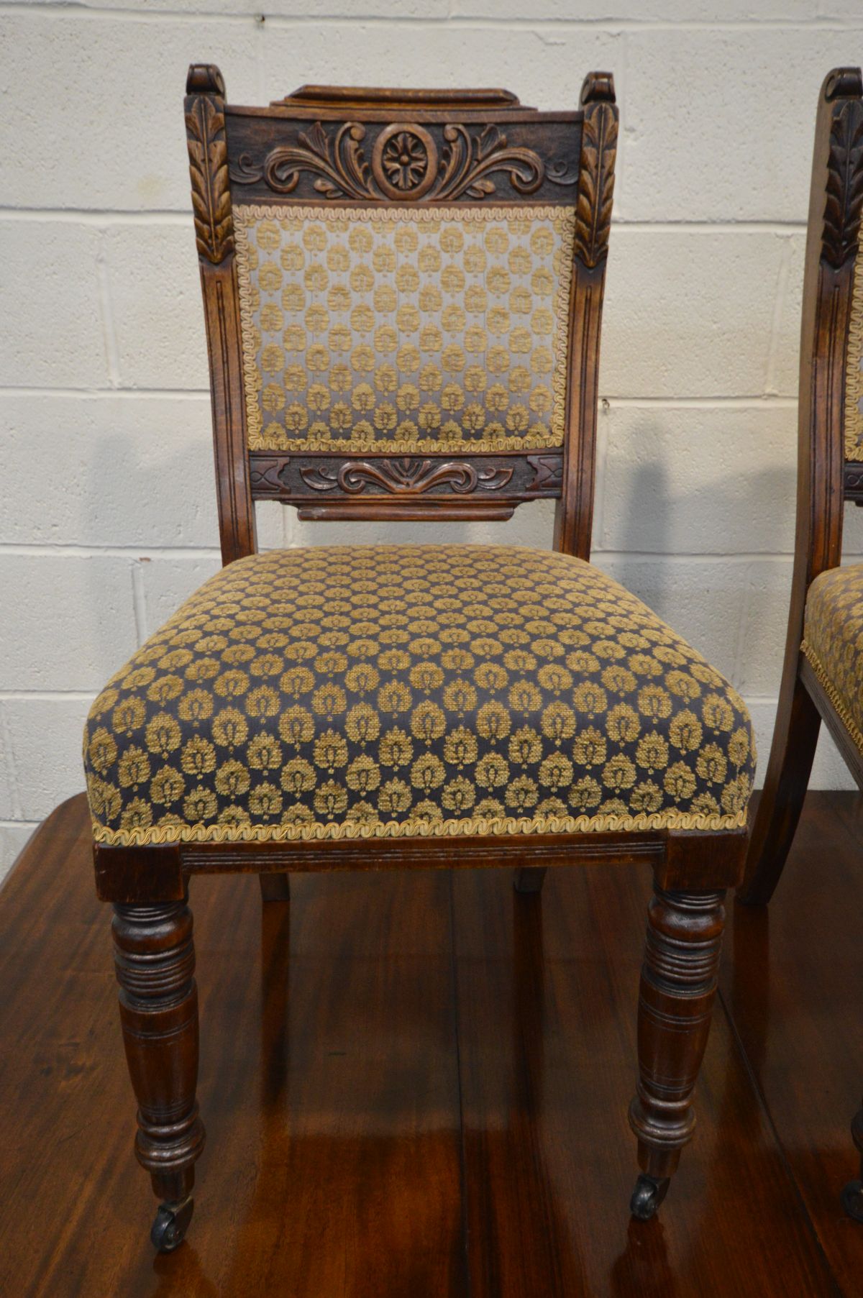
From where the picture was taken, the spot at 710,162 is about 147.9 cm away.
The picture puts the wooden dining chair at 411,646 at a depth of 96.8 cm.
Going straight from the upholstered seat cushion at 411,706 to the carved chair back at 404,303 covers 47.7 cm.
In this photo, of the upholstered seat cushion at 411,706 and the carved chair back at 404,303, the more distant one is the carved chair back.
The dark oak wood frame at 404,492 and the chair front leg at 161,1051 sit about 55.2 cm from each other.
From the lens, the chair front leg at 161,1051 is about 96.9 cm away.
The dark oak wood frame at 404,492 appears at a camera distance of 126.6 cm.
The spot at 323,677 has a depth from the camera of 94.2 cm.
